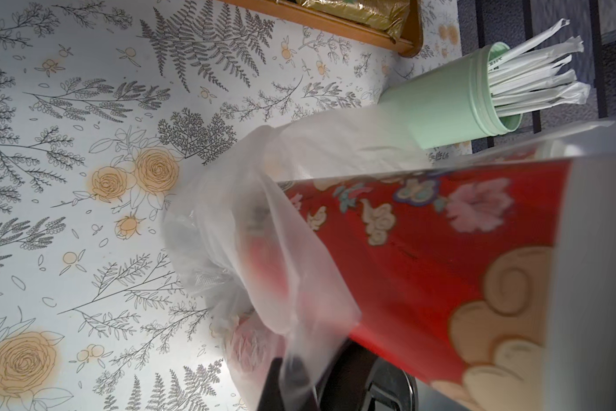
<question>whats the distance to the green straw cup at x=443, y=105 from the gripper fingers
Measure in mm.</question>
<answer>The fingertips are 389 mm from the green straw cup at x=443, y=105.</answer>
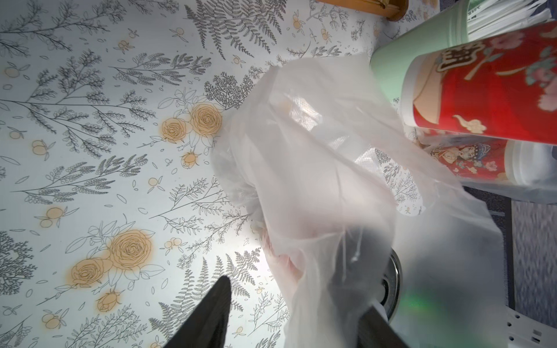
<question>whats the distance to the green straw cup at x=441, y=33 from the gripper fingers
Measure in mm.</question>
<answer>The fingertips are 397 mm from the green straw cup at x=441, y=33.</answer>
